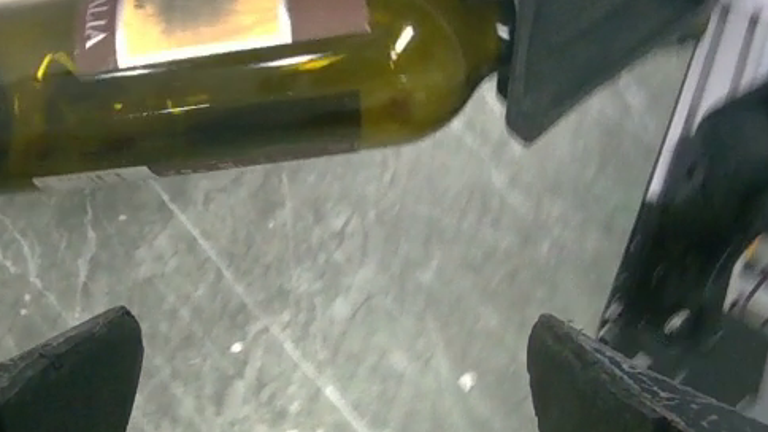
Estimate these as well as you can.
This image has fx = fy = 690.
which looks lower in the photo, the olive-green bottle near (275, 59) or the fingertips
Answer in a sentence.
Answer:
The fingertips are lower in the photo.
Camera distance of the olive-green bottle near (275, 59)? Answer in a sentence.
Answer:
It's roughly 222mm from the lens.
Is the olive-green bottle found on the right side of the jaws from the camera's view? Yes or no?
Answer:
no
